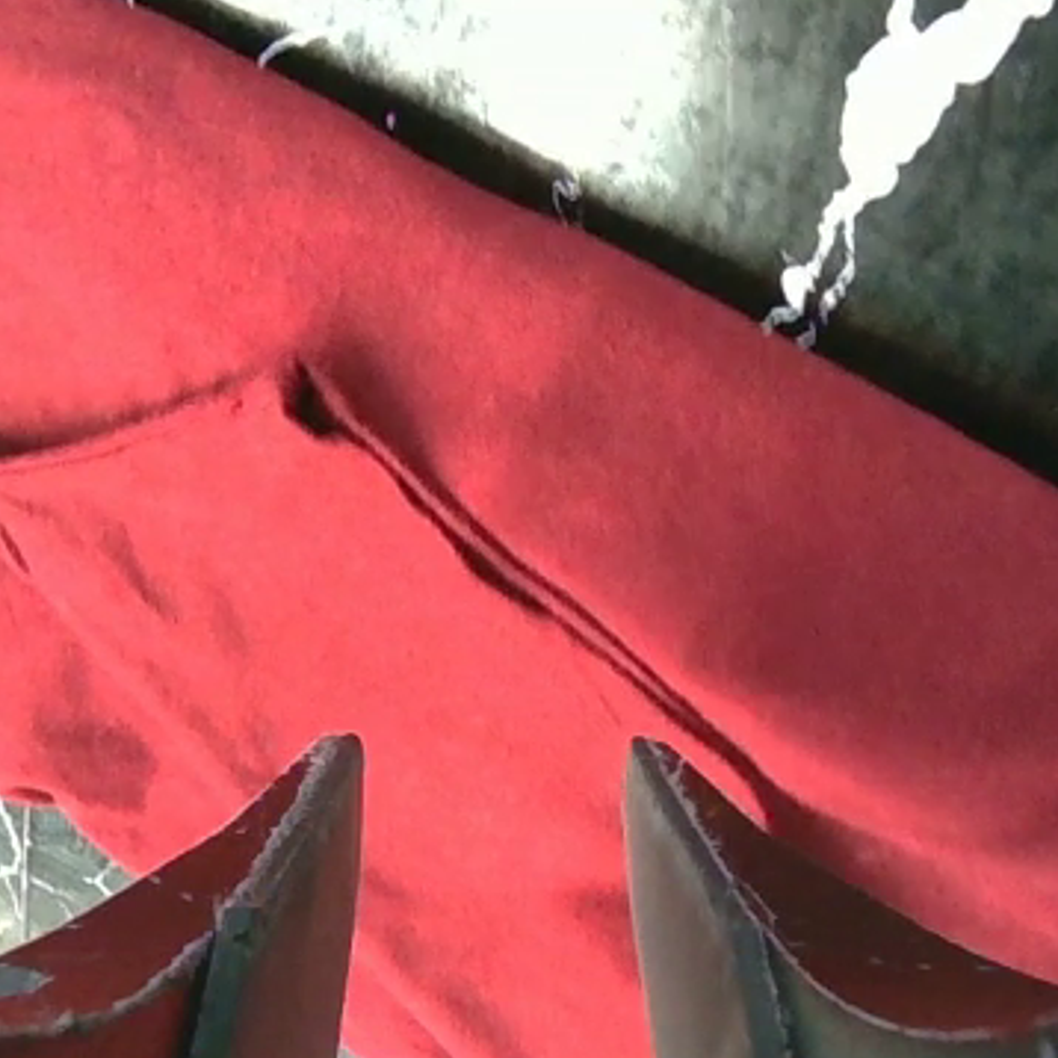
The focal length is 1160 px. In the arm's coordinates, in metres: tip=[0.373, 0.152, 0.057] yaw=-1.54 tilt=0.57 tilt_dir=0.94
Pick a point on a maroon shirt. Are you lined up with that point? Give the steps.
Maroon shirt: at (580, 574)
Spot straight below the gripper: (583, 648)
Offset right in the picture ≈ 0.002 m
Offset up in the picture ≈ 0.016 m
Picture right, in the arm's axes = (cos(yaw), sin(yaw)) = (cos(-1.54), sin(-1.54)) = (0.031, -1.000)
Picture up, in the arm's axes = (-sin(yaw), cos(yaw)) = (1.000, 0.031)
Move = offset right × picture right + offset up × picture up = 0.002 × (0.031, -1.000) + 0.016 × (1.000, 0.031) = (0.016, -0.002) m
Target = tip + move = (0.373, 0.152) + (0.016, -0.002) = (0.389, 0.150) m
Distance to move = √(0.016² + (-0.002)²) = 0.016 m
Lined up (within 0.02 m)? 0.016 < 0.02, so yes
